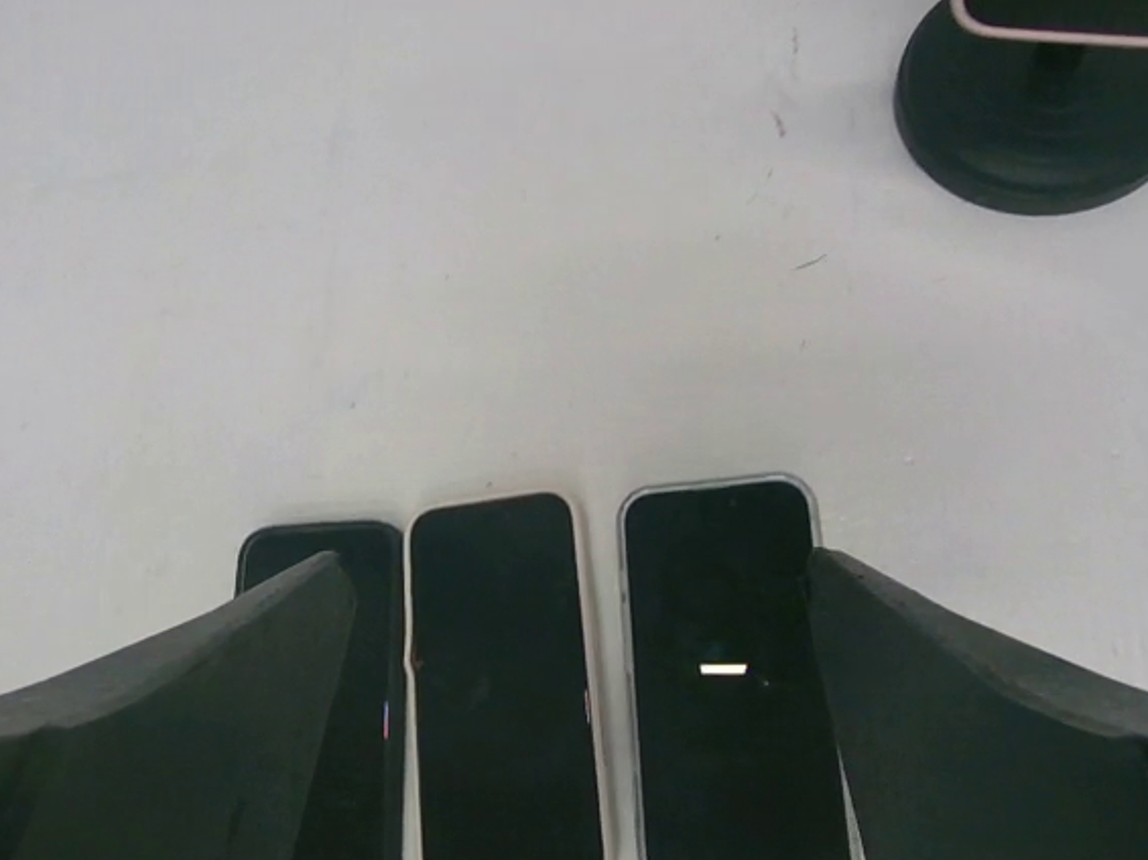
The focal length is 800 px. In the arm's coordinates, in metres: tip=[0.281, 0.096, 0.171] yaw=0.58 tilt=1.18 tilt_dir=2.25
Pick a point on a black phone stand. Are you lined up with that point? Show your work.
Black phone stand: at (1033, 129)
Where the gripper would land, going straight down: (679, 636)
Offset right in the picture: about 0.144 m
Offset up in the picture: about 0.189 m
Picture right, in the arm's axes = (cos(yaw), sin(yaw)) = (cos(0.58), sin(0.58)) = (0.836, 0.548)
Picture up, in the arm's axes = (-sin(yaw), cos(yaw)) = (-0.548, 0.836)
Move = offset right * picture right + offset up * picture up = 0.144 * (0.836, 0.548) + 0.189 * (-0.548, 0.836) = (0.017, 0.237) m
Goal = tip + move = (0.281, 0.096) + (0.017, 0.237) = (0.298, 0.333) m
Length of the move = sqrt(0.017^2 + 0.237^2) = 0.238 m
Lined up (within 0.02 m)? 0.238 >= 0.02, so no
